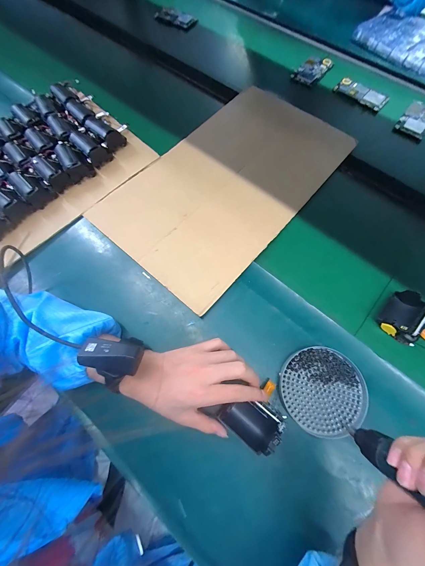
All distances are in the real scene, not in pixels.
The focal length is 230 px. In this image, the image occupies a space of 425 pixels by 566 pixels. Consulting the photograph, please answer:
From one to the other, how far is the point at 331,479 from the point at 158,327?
31.4cm

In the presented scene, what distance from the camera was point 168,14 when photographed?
678 millimetres

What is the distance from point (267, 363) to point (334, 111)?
64.1cm

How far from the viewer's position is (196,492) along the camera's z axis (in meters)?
0.300

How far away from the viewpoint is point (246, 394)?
10.99 inches

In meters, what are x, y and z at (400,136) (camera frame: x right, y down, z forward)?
(0.435, -0.339, 0.525)

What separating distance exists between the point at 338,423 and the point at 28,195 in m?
0.642

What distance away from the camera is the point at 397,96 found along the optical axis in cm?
54.2

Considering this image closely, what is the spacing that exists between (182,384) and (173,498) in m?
0.159

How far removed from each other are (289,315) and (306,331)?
3.6cm

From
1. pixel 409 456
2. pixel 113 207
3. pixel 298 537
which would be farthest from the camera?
pixel 113 207

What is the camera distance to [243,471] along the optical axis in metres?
0.308

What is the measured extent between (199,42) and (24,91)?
56.6cm

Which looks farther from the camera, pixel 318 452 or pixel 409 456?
pixel 318 452

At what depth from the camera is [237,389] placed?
27.8 cm

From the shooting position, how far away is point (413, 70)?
0.558 m

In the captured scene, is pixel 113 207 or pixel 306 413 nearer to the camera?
pixel 306 413

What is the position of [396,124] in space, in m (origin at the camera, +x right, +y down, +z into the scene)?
(0.418, -0.360, 0.517)

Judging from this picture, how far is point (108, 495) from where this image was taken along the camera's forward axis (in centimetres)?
37.2

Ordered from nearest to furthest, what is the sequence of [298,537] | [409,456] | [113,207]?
[409,456], [298,537], [113,207]

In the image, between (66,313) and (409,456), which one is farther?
(66,313)

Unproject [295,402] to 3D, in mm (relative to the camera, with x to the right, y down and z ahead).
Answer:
(116, 169, 320)

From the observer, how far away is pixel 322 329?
0.353m
